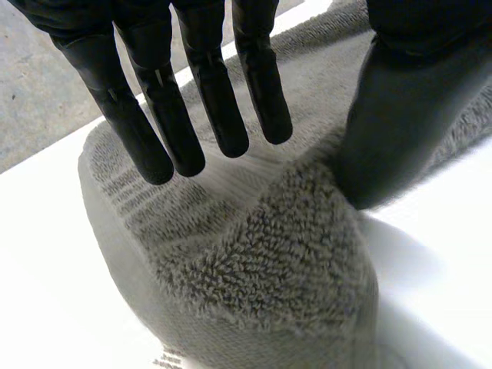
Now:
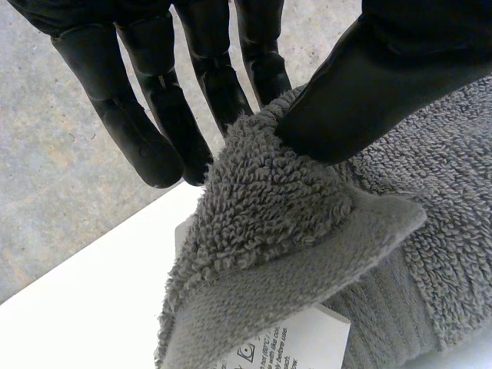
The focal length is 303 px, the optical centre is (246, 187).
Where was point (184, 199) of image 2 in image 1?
[68, 148]
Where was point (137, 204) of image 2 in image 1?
[24, 152]
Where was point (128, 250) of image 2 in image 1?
[6, 194]
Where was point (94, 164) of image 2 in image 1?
out of view
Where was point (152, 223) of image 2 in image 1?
[34, 170]
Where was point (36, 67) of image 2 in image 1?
out of view
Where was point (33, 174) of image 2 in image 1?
out of view
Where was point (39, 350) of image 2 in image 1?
out of view
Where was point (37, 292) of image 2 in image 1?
out of view
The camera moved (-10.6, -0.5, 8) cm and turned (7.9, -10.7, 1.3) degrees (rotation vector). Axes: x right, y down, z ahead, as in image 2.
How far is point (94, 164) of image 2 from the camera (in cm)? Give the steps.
Same point in image 1: out of view, so can't triangulate
Estimated depth ~ 51.6 cm
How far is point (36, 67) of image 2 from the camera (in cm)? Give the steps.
Same point in image 1: out of view, so can't triangulate
Estimated depth ~ 46.3 cm
